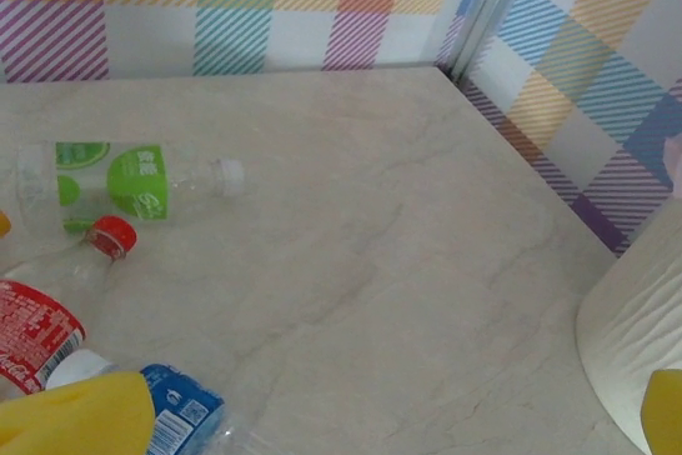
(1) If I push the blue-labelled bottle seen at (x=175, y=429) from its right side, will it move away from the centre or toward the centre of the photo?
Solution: away from the centre
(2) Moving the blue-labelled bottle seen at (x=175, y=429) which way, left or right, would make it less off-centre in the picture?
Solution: right
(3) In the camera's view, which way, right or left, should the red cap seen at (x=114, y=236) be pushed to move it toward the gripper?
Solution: right
